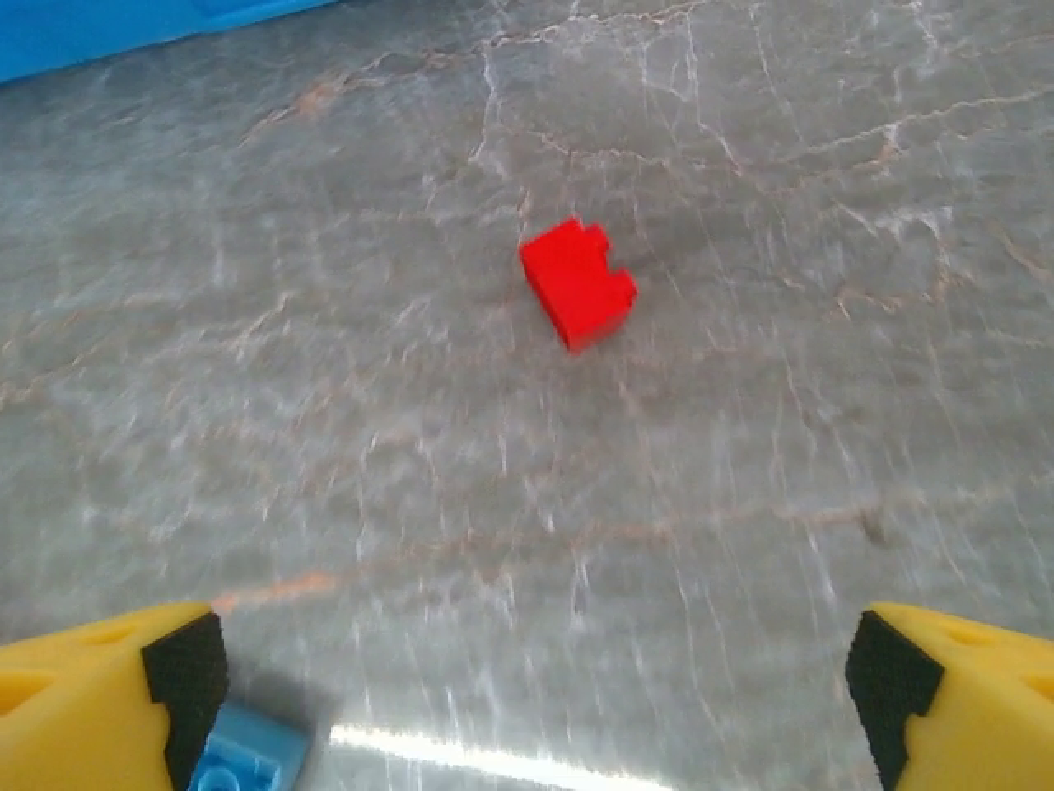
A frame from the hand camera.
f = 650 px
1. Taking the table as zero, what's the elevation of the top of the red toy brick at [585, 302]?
about 31 mm
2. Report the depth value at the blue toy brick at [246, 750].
about 186 mm
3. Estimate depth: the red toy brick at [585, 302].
about 182 mm
